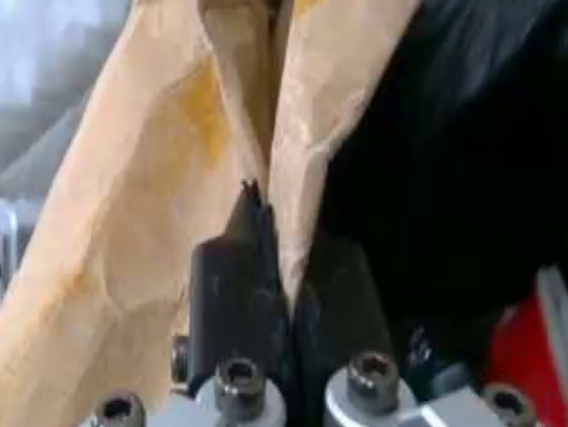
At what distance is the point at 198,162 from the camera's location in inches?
6.02

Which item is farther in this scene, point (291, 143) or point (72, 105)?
point (72, 105)

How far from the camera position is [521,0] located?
0.224 metres

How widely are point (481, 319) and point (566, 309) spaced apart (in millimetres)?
48

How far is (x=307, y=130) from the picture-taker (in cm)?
11.8

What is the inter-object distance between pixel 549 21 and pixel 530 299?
0.609ft

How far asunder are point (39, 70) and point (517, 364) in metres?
0.459

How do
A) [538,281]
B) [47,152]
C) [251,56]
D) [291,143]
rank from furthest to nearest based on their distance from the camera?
[47,152], [538,281], [251,56], [291,143]

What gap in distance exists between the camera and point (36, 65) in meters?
0.572

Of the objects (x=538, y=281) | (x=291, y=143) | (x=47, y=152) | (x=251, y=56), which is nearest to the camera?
(x=291, y=143)

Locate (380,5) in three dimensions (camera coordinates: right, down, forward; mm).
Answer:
(19, -31, 125)

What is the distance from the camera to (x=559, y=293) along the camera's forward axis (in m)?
0.363

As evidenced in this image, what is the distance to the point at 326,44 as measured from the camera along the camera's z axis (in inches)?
4.91

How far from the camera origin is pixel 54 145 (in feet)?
1.973

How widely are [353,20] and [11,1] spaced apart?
0.530m

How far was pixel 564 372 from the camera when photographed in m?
0.357

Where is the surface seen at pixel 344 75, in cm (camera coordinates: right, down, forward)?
(1.1, -2.0, 12.1)

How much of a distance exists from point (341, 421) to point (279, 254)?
3.5 centimetres

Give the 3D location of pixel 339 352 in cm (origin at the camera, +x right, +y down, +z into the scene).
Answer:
(0.9, 1.7, 10.0)

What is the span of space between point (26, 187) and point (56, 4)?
5.56 inches

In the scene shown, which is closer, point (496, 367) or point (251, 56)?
point (251, 56)

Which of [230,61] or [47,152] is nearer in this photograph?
[230,61]

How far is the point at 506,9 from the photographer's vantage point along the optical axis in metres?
0.227
